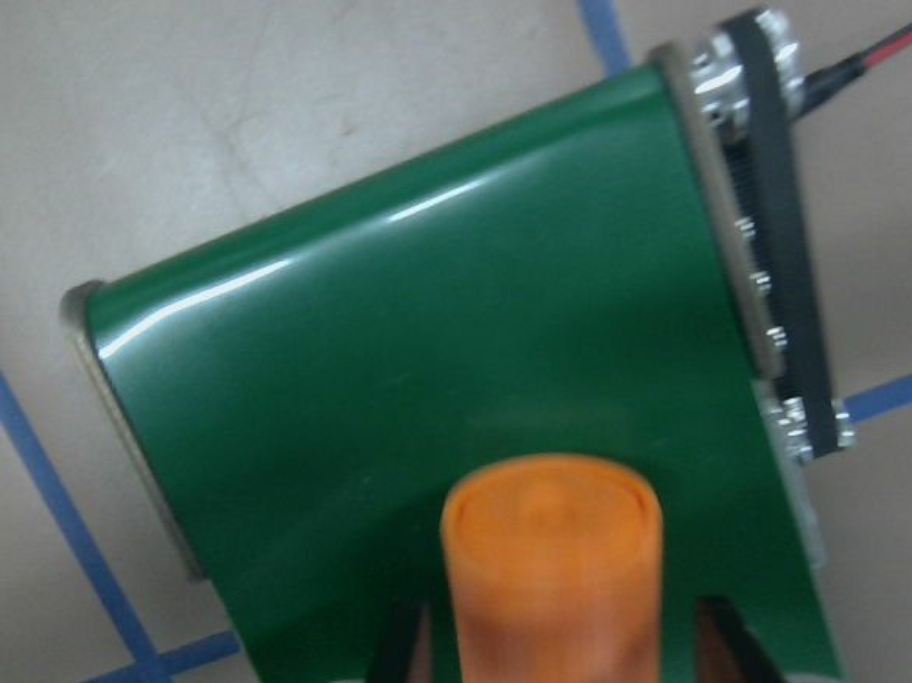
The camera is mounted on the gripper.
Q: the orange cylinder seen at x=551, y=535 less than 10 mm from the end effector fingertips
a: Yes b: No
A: b
